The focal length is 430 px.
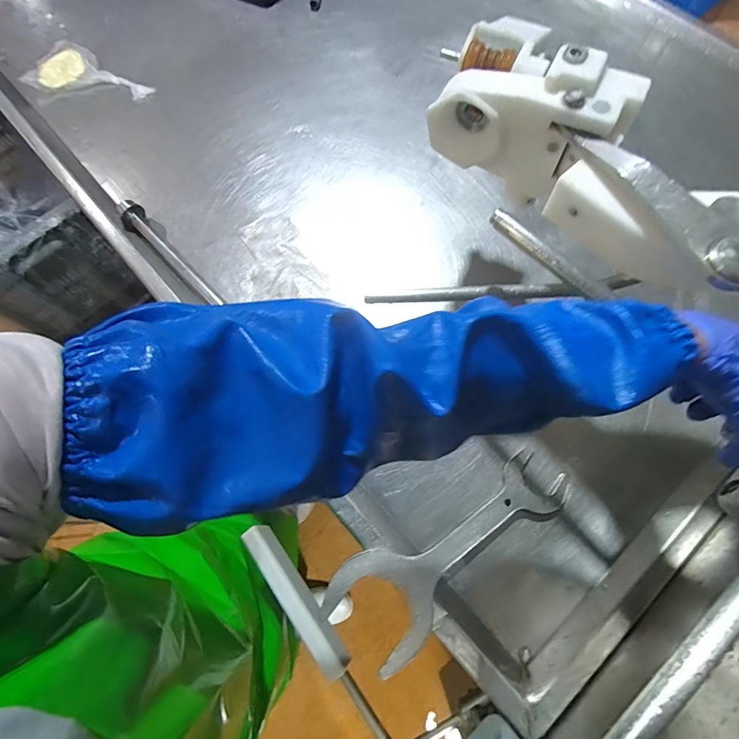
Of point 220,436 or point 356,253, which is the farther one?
point 356,253

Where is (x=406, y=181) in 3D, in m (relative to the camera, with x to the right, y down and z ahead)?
(0.065, -0.336, 0.772)

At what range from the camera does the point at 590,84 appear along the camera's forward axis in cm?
40.3

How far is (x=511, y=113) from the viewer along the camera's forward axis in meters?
0.419

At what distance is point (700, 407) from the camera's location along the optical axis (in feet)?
1.246

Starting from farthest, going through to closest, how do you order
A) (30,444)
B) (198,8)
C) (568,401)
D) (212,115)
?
(198,8) → (212,115) → (568,401) → (30,444)

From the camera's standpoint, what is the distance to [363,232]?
29.07 inches

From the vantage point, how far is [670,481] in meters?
0.592

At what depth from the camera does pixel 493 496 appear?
58.6 centimetres

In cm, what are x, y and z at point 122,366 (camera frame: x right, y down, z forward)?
(-11.0, -0.1, 19.2)

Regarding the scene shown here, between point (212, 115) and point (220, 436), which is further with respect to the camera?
point (212, 115)

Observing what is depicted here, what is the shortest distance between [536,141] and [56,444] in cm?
48.1

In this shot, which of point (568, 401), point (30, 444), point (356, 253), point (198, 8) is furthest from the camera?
point (198, 8)

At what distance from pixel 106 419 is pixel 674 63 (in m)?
1.136

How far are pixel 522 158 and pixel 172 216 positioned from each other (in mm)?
608

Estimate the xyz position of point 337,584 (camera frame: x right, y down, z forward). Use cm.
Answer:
(-3.8, 26.0, 52.2)

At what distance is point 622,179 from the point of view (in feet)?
1.294

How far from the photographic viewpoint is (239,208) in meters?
0.763

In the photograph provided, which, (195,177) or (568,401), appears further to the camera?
(195,177)

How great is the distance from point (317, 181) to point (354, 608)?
119.6cm

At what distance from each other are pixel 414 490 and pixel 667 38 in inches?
40.30

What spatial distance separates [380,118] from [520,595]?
0.835 m

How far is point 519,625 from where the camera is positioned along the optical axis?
54.8 cm
